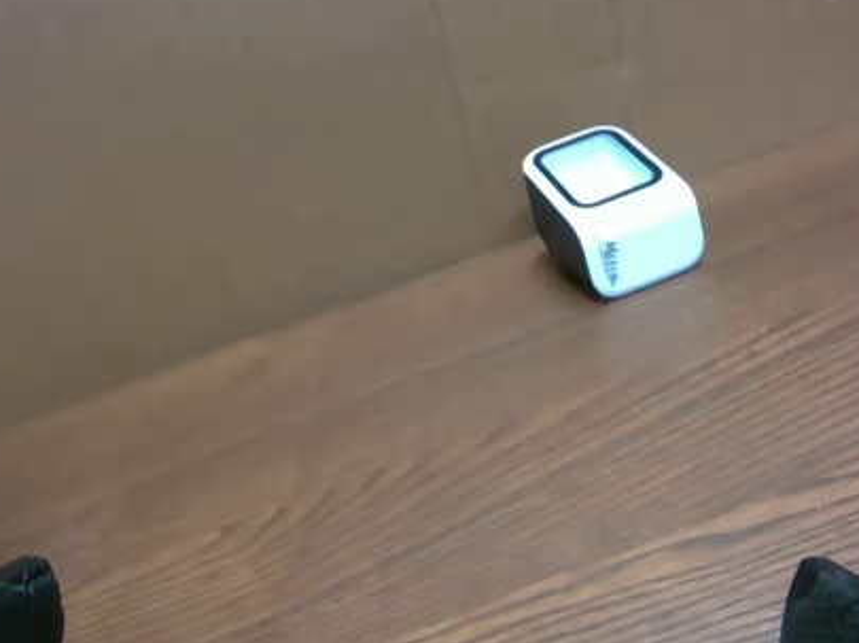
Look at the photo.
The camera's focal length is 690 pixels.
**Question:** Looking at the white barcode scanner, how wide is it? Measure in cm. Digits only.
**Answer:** 11.0

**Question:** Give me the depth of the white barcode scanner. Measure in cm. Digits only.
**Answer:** 48.3

